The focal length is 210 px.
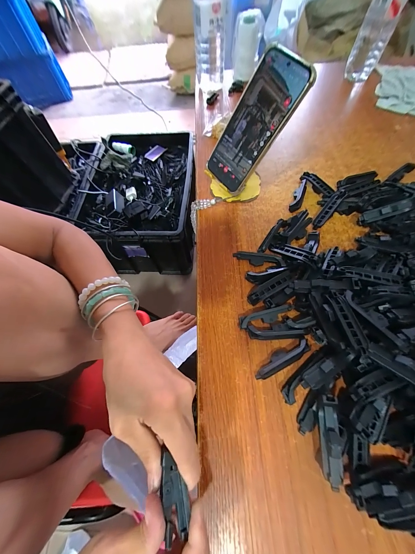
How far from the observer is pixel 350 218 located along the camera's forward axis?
0.347 m

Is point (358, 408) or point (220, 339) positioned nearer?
point (358, 408)

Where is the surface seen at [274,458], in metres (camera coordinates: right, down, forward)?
(0.068, 0.185, 0.212)

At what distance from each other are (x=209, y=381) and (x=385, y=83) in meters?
0.798

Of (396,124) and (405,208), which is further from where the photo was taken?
(396,124)

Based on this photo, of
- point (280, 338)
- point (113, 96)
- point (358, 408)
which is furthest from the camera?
point (113, 96)

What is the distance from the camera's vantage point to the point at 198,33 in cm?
48.3

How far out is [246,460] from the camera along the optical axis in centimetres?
21.3

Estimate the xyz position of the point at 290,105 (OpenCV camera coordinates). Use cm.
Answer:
(10.6, -21.8, 26.5)

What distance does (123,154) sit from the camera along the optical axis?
3.078ft

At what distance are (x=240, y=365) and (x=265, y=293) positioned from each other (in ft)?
0.319

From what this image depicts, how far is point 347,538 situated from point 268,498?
2.76 inches

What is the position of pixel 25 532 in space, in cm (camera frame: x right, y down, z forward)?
(-16.7, 23.4, 19.0)

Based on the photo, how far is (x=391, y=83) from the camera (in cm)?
51.2

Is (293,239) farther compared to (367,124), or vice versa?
(367,124)

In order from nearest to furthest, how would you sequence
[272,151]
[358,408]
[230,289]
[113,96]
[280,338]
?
1. [358,408]
2. [280,338]
3. [230,289]
4. [272,151]
5. [113,96]

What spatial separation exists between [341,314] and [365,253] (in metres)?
0.123

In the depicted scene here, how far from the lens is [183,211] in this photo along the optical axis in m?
0.758

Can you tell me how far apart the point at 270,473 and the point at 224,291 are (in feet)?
0.661

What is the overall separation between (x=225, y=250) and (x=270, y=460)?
262 millimetres

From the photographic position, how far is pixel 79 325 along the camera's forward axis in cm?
24.1

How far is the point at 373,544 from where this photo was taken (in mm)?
182

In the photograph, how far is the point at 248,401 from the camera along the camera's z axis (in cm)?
23.7
